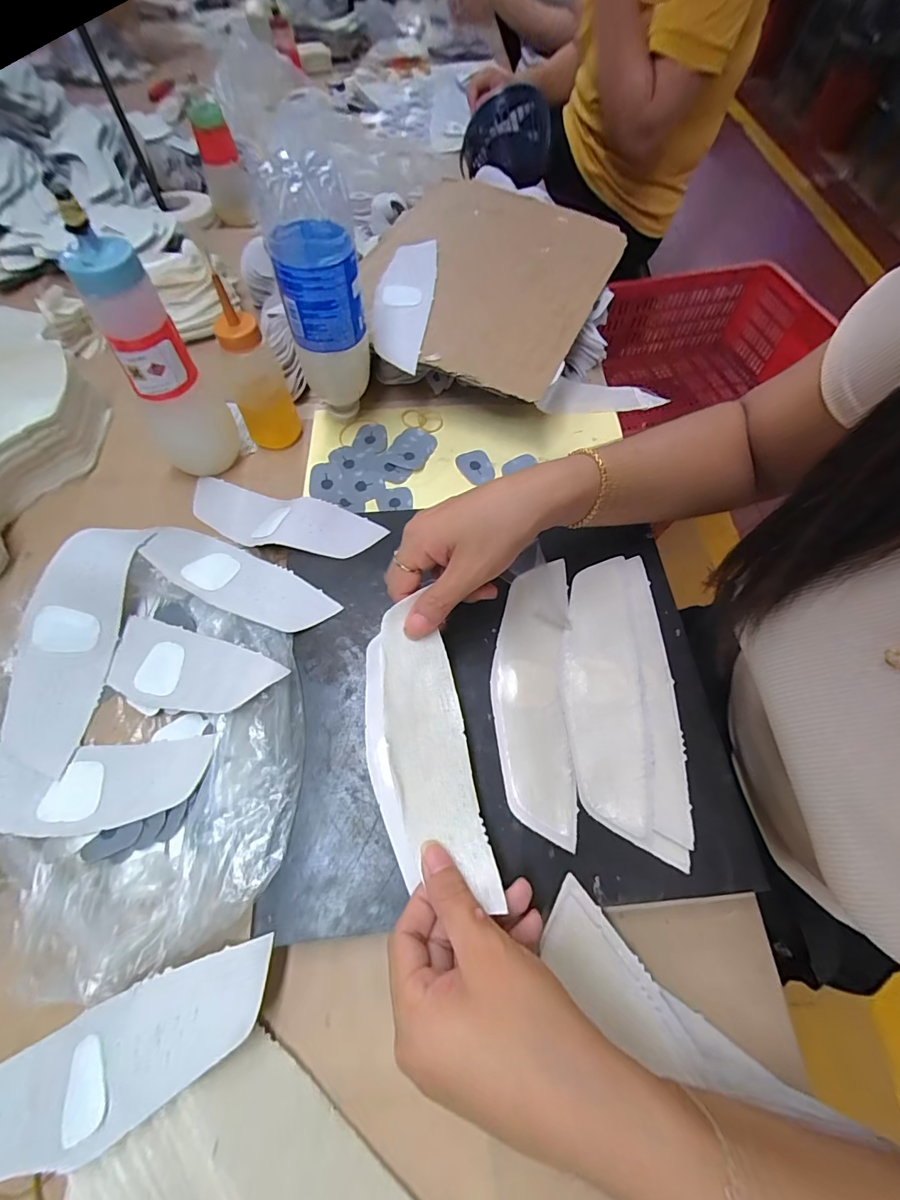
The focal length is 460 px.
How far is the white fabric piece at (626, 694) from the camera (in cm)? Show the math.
Edge pixels: (618, 558), (671, 866)
True size ≈ 21.9 cm
Apparent size = √((671 − 618)² + (866 − 558)²) = 313 px
Depth = focal length × true size ÷ apparent size = 460 × 21.9 ÷ 313 = 32.2 cm
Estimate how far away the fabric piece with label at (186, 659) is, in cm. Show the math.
Edge pixels: (126, 623), (288, 676)
True size ≈ 12.2 cm
Apparent size = √((288 − 126)² + (676 − 623)²) = 170 px
Depth = focal length × true size ÷ apparent size = 460 × 12.2 ÷ 170 = 33.0 cm
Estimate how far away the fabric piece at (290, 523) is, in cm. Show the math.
Edge pixels: (193, 498), (385, 537)
True size ≈ 17.2 cm
Apparent size = √((385 − 193)² + (537 − 498)²) = 196 px
Depth = focal length × true size ÷ apparent size = 460 × 17.2 ÷ 196 = 40.4 cm
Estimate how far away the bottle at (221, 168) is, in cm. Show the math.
Edge pixels: (202, 94), (239, 227)
True size ≈ 19.9 cm
Apparent size = √((239 − 202)² + (227 − 94)²) = 138 px
Depth = focal length × true size ÷ apparent size = 460 × 19.9 ÷ 138 = 66.3 cm
